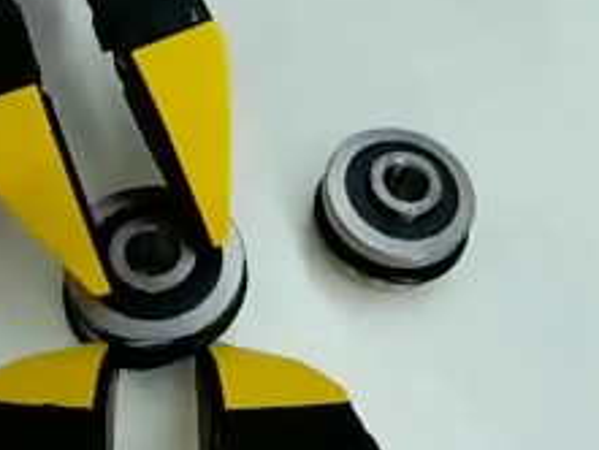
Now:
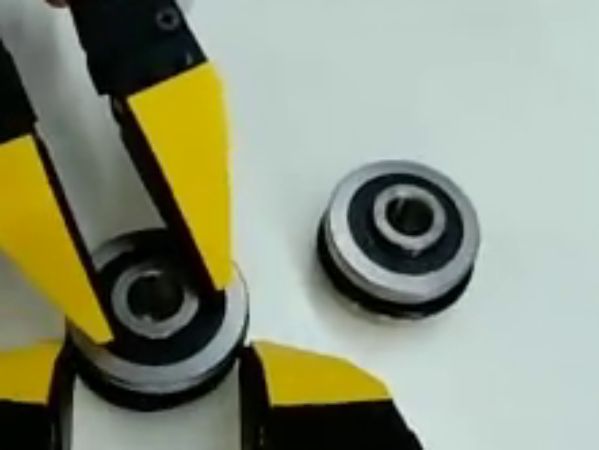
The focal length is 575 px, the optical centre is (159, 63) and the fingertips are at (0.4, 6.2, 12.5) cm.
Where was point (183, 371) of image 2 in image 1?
[177, 327]
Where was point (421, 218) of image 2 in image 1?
[417, 184]
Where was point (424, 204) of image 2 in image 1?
[420, 172]
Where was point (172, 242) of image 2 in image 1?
[171, 199]
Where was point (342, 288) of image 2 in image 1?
[338, 251]
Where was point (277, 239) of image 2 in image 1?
[275, 200]
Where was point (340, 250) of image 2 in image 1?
[337, 214]
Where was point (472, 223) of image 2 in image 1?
[468, 193]
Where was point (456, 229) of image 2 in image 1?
[452, 197]
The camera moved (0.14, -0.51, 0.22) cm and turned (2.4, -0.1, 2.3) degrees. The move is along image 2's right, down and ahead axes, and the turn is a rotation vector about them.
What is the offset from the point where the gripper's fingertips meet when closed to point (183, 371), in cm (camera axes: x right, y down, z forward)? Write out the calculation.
Match in image 1: (177, 327)
Lens distortion: too large to triangulate
Depth by eye ≈ 11.0 cm
Right of the camera ≈ 0.5 cm
Down from the camera ≈ 6.6 cm
Offset = (right, down, depth) - fingertips = (0.5, 6.6, 11.0) - (0.4, 6.2, 12.5) = (0.1, 0.4, -1.5) cm
If I closed now, would that point be between the fingertips? yes
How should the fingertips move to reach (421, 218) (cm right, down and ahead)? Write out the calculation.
Match in image 1: (417, 184)
Lens distortion: too large to triangulate
Depth by eye ≈ 13.5 cm
Right of the camera ≈ 6.8 cm
Down from the camera ≈ 4.0 cm
Offset = (right, down, depth) - fingertips = (6.8, 4.0, 13.5) - (0.4, 6.2, 12.5) = (6.4, -2.2, 1.0) cm
If I closed now, would that point be between the fingertips? no
